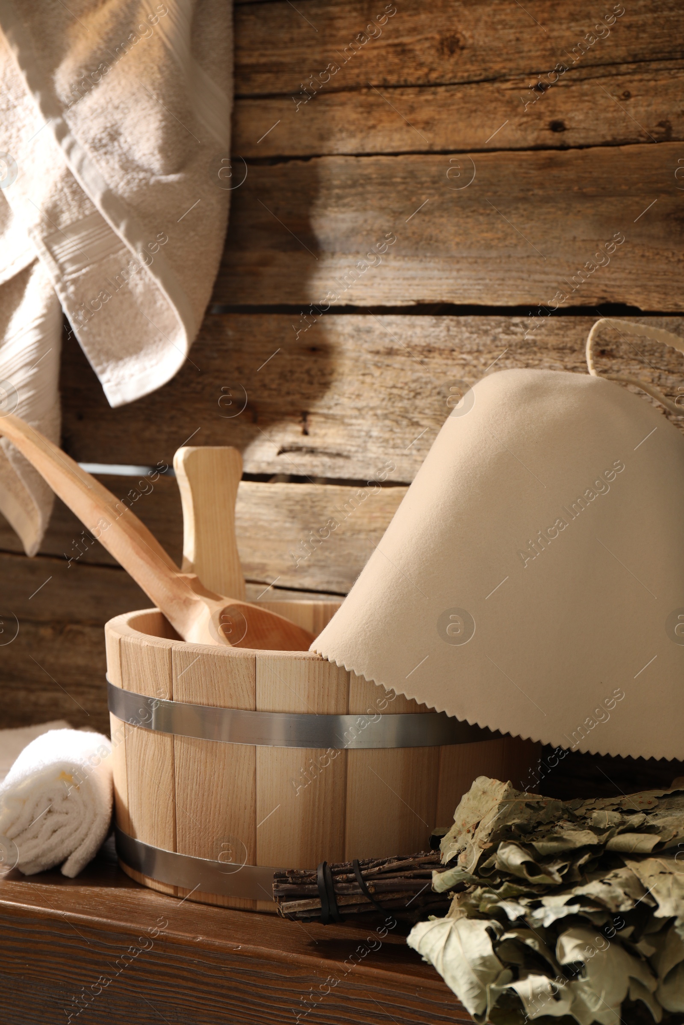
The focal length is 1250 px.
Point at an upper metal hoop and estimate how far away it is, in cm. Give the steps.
Location: (291, 724)
Endpoints: (110, 708), (494, 736)
Size in pixels = √((494 − 110)² + (736 − 708)²) = 385 px
Actual size ≈ 23.2 cm
Distance = focal length × actual size / size in pixels = 1250 × 23.2 / 385 = 75.3 cm
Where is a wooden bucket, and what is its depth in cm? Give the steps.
Location: (269, 761)
Endpoints: (115, 742), (518, 779)
Size in pixels = √((518 − 115)² + (779 − 742)²) = 405 px
Actual size ≈ 24.7 cm
Distance = focal length × actual size / size in pixels = 1250 × 24.7 / 405 = 76.2 cm
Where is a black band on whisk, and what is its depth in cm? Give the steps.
Location: (327, 895)
Endpoints: (322, 861), (331, 921)
Size in pixels = √((331 − 322)² + (921 − 861)²) = 61 px
Actual size ≈ 3.5 cm
Distance = focal length × actual size / size in pixels = 1250 × 3.5 / 61 = 71.7 cm
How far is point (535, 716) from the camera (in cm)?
74.2
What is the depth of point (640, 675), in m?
0.76
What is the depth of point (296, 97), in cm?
102.8
